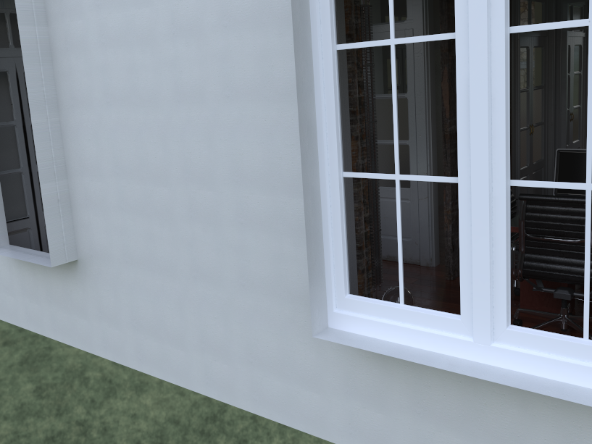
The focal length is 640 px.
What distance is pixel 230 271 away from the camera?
3.54m

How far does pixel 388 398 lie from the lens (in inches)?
121

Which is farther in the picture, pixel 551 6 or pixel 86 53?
pixel 551 6

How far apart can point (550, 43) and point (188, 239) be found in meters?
5.46

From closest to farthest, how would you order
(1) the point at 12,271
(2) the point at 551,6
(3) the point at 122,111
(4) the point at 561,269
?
(3) the point at 122,111 < (4) the point at 561,269 < (1) the point at 12,271 < (2) the point at 551,6

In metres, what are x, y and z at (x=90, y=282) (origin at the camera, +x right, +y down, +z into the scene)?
(-1.42, 0.42, 4.43)

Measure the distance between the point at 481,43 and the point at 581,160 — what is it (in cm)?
250

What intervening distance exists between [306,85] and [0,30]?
14.3ft

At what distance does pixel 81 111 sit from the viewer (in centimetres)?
408

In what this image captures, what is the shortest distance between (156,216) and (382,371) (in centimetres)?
165

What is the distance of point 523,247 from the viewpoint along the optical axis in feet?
13.8

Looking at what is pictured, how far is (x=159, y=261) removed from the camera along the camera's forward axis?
12.8ft

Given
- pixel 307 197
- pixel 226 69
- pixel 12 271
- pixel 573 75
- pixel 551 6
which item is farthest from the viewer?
pixel 573 75

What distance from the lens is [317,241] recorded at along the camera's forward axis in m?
2.89

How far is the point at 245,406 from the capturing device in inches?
146

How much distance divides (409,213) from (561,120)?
2.75 meters

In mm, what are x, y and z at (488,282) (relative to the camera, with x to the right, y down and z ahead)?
(732, 231, 2480)

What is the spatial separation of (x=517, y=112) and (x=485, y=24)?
460cm

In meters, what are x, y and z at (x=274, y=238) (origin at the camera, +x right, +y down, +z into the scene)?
(-0.11, 0.08, 3.29)

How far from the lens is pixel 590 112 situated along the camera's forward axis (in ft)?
7.08

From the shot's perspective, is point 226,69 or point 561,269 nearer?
point 226,69

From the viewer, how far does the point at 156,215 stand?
384 centimetres

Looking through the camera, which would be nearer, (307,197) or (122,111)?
(307,197)
